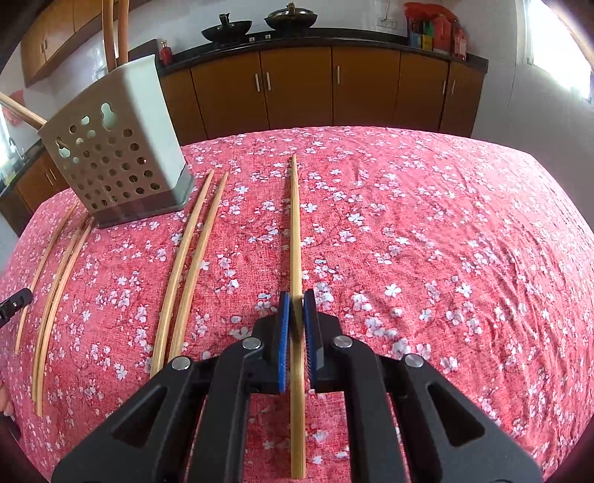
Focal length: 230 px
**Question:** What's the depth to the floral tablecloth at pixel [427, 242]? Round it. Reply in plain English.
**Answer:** 15 cm from the camera.

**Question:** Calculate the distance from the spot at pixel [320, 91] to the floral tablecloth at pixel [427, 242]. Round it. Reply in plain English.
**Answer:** Roughly 125 cm.

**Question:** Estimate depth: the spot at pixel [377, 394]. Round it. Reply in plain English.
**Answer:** The spot at pixel [377, 394] sits about 5 cm away.

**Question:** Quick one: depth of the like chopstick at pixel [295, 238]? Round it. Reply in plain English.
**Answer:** About 16 cm from the camera.

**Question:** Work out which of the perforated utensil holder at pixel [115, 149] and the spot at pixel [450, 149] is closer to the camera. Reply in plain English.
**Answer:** Should be the perforated utensil holder at pixel [115, 149].

